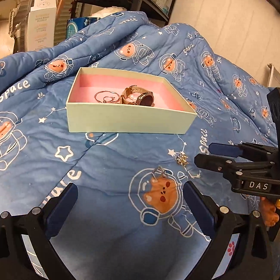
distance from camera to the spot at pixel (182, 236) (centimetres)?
roughly 11 cm
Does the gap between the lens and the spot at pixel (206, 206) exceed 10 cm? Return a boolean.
false
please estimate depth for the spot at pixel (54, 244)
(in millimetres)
roughly 67 mm
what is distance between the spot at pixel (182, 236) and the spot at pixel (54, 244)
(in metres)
roughly 0.12 m
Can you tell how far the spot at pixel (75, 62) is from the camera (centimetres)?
roughly 25 cm
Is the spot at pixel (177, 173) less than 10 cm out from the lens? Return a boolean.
false
